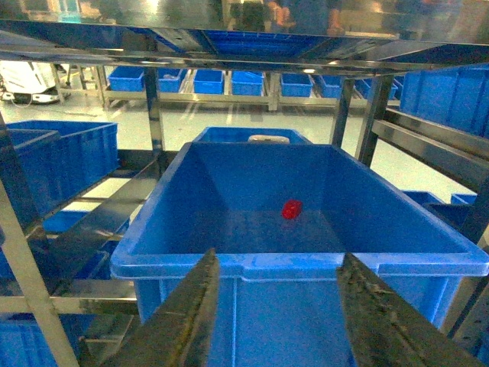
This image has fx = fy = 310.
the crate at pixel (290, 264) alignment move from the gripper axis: Right by 25 millimeters, then down by 120 millimeters
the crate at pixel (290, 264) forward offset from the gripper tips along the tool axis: 124 millimeters
